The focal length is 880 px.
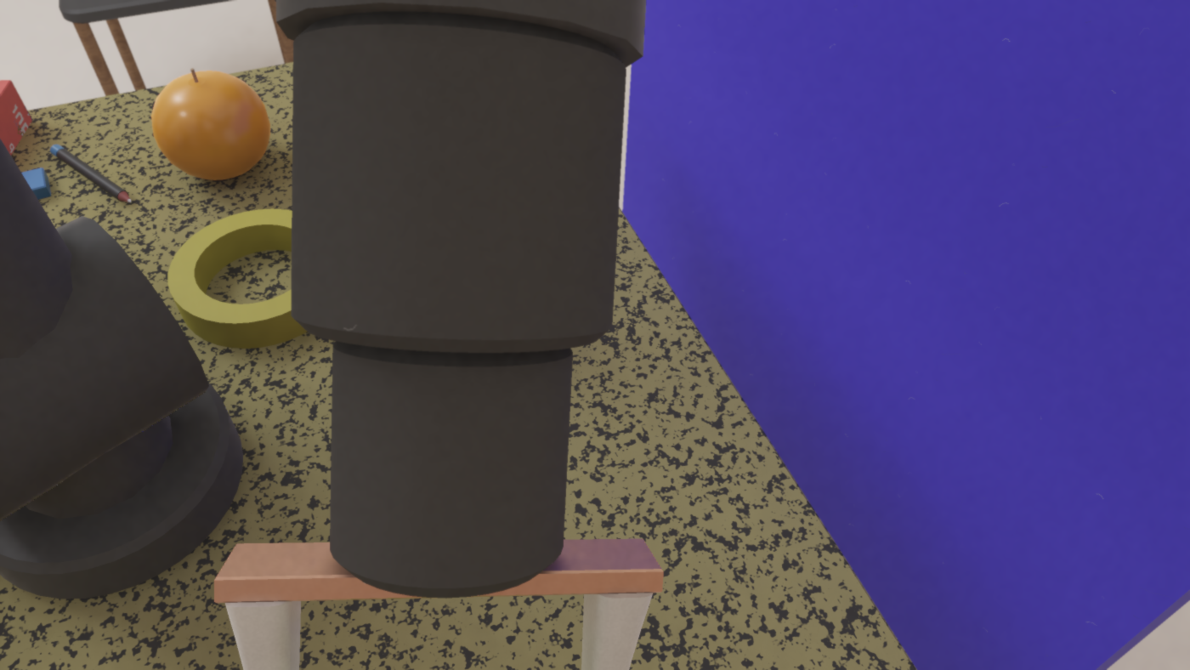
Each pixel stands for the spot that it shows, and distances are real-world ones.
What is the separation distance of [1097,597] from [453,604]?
36.7cm

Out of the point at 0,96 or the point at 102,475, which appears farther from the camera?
the point at 0,96

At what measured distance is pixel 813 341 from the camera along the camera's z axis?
73.7cm

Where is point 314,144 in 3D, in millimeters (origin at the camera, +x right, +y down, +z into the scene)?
(-56, -38, 174)

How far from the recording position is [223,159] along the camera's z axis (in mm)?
636

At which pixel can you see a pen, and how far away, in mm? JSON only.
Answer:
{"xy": [90, 173], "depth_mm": 663}

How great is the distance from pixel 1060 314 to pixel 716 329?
1.505ft

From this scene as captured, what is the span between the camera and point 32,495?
395mm

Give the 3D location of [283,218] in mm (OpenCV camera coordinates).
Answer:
(-216, -80, 610)

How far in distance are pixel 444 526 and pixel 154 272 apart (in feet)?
1.674

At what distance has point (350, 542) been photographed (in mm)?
190

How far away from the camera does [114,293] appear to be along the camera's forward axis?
0.391 m

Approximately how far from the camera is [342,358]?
0.619ft

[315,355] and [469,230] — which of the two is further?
[315,355]

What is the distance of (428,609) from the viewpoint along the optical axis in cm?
45.1

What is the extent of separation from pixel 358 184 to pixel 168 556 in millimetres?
362

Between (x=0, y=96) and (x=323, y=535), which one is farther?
(x=0, y=96)

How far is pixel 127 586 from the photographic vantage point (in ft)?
1.472
